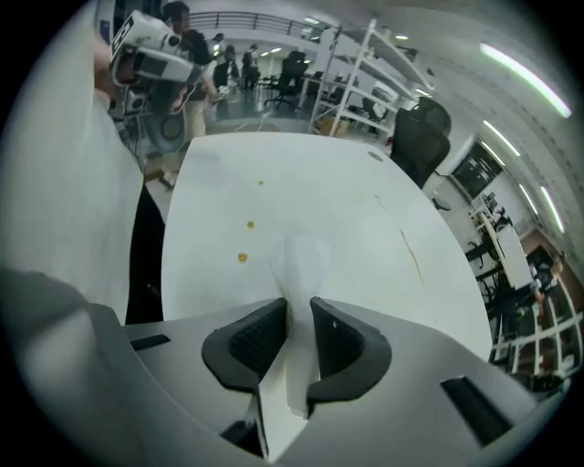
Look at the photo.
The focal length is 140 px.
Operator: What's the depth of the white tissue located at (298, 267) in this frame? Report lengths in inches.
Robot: Approximately 5.6 in
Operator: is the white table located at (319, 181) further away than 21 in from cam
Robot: No
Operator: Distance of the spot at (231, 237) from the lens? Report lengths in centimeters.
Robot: Approximately 14.3 cm
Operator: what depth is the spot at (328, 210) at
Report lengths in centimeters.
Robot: Approximately 19.6 cm
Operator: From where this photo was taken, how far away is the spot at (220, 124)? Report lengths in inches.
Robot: Approximately 62.3 in
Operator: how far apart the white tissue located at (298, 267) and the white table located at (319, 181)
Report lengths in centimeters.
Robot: Approximately 15.6 cm
